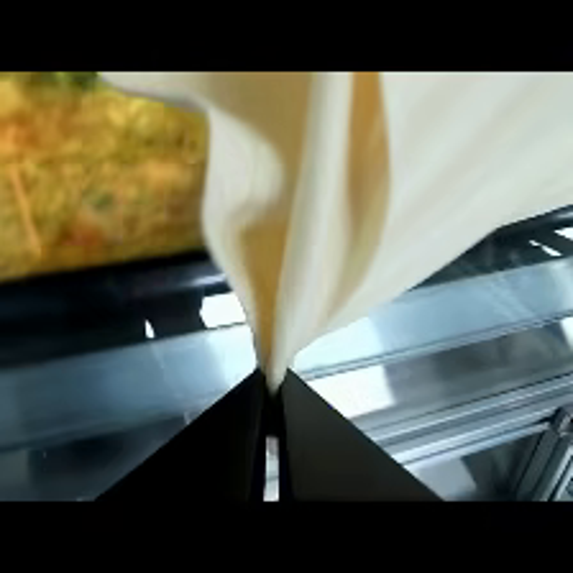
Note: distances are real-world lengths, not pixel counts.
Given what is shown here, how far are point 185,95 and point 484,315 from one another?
17.9 cm

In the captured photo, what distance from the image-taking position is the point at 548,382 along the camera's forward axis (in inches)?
13.63

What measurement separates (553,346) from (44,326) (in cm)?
25.8

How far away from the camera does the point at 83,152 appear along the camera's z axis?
19.1cm

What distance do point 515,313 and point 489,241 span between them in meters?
0.046

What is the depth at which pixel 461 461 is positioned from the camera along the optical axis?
347 mm

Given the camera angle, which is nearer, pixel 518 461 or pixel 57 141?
pixel 57 141

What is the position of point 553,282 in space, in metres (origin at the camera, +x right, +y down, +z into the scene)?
(0.139, -0.007, 0.297)

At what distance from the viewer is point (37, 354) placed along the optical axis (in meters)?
0.217

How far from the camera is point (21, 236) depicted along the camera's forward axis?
0.200 meters

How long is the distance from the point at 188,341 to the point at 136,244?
0.043 m

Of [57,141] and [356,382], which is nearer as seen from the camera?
[57,141]

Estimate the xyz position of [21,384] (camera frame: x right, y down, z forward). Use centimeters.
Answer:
(-8.7, 3.1, 21.8)

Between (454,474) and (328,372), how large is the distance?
5.10 inches

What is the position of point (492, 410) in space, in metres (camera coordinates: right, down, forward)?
(0.123, 0.062, 0.335)

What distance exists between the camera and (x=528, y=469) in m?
0.375

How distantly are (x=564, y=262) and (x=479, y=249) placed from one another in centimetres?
4.9

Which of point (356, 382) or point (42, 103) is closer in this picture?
point (42, 103)

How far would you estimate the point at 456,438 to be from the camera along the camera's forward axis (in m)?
0.327

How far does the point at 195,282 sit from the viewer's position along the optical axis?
230 millimetres

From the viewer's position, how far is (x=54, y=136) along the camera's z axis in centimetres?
18.6
